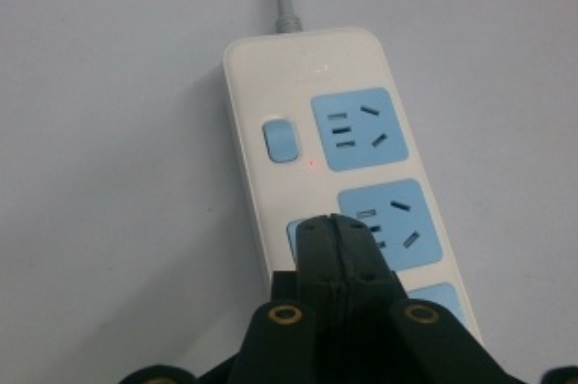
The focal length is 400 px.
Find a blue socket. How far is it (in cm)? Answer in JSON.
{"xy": [394, 217], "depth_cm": 15.3}
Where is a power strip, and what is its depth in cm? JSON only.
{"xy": [307, 64], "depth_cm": 16.8}
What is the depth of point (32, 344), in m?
0.152
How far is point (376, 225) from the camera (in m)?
0.152
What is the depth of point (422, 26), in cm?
21.7
